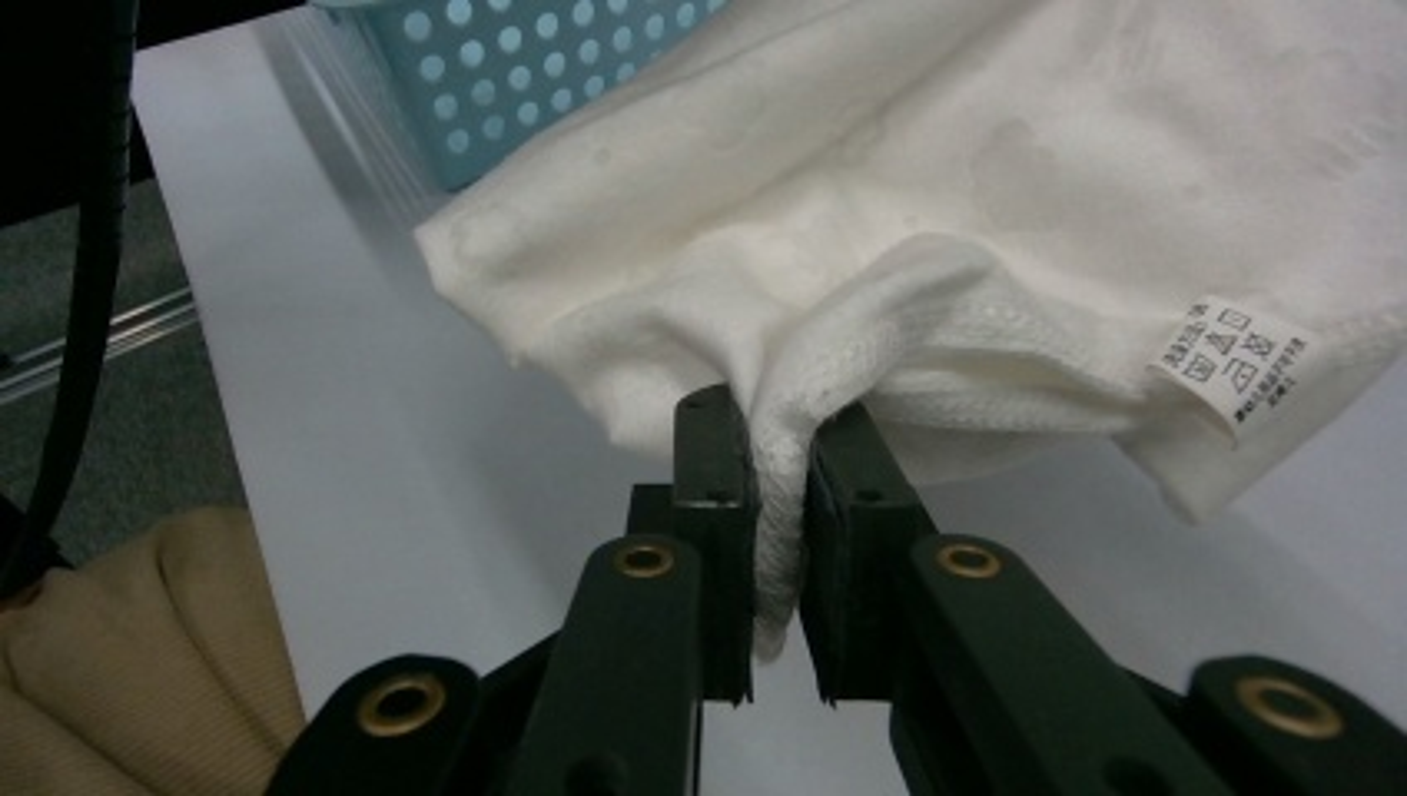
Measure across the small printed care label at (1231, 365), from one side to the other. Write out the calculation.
True size ≈ 1.5 cm
Edges: (1204, 400), (1269, 320)
Size in pixels = √((1269 - 1204)² + (400 - 320)²) = 103 px
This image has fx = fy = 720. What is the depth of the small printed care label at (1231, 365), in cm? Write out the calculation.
Distance from the camera = focal length × true size / size in pixels = 720 × 1.5 / 103 = 10.5 cm
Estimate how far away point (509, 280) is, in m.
0.124
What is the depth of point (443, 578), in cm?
20.0
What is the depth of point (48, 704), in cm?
25.9
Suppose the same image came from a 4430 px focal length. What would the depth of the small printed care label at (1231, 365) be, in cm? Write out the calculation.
Distance from the camera = focal length × true size / size in pixels = 4430 × 1.5 / 103 = 64.5 cm
